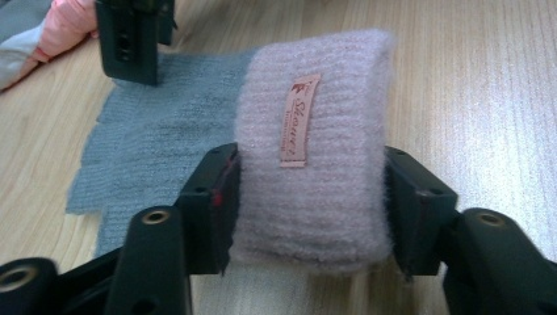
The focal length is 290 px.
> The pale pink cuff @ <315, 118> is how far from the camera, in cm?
9.3
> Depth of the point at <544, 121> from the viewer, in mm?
99
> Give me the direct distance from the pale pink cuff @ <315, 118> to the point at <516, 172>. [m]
0.071
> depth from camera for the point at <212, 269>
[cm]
7.3
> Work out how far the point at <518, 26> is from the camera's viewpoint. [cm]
11.6
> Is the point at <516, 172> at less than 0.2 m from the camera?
Yes.
